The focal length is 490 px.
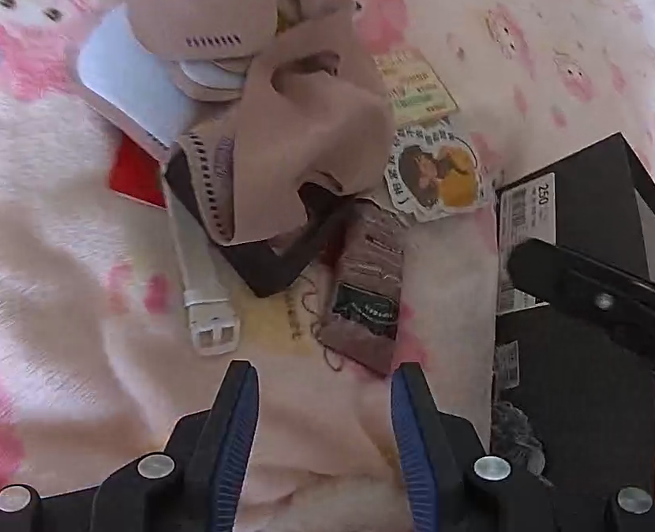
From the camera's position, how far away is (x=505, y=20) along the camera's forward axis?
391mm

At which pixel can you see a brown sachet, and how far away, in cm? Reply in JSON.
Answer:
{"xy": [368, 290], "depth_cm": 21.1}

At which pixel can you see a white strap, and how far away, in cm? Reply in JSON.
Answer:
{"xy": [202, 290], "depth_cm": 16.8}

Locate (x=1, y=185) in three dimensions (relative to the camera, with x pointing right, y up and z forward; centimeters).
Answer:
(-10.3, 2.5, 12.7)

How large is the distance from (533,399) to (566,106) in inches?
12.76

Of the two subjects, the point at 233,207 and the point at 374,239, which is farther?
the point at 374,239

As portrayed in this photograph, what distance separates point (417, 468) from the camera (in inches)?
3.44

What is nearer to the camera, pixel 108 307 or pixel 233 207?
pixel 108 307

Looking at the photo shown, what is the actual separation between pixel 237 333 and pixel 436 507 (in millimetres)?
113

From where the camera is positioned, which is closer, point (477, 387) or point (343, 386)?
point (343, 386)

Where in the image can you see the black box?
[572,399]

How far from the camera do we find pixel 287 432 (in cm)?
17.4

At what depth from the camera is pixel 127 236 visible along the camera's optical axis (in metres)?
0.154

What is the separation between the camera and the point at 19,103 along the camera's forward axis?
133 millimetres

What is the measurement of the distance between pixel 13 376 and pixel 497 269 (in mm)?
260

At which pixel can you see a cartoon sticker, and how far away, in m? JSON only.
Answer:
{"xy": [435, 173], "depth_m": 0.262}

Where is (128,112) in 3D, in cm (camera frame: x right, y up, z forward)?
(-7.1, 5.5, 15.7)

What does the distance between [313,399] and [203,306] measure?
56 millimetres

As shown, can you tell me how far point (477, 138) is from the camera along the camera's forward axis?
301 millimetres

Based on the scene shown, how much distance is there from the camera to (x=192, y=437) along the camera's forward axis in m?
0.089

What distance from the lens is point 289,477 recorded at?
17.1 cm
